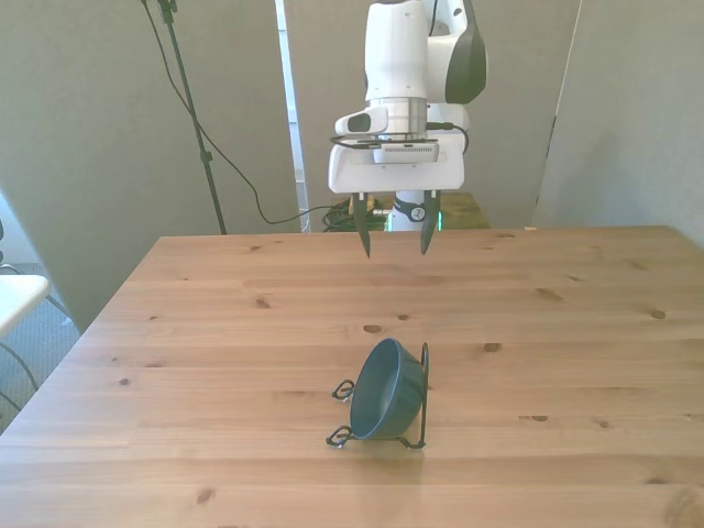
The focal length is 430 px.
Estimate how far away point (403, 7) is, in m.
0.549
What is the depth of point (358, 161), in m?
0.613
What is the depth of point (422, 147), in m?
0.616
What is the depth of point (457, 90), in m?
0.639
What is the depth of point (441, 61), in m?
0.623
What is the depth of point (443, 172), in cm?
62.8
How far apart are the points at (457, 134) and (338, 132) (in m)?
0.177
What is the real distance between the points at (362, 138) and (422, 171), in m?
0.101
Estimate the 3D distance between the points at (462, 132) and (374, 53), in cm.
16.9
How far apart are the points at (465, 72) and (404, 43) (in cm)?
11.5
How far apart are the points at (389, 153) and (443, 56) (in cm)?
16.1
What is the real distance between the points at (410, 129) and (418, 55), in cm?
9.2
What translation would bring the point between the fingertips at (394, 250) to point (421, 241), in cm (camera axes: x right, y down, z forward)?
4.1, -1.3, -0.7
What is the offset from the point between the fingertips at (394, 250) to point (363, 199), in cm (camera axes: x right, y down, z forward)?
-4.8, -7.3, -3.6
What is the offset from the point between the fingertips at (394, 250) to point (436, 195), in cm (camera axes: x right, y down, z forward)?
5.9, -8.1, -2.6
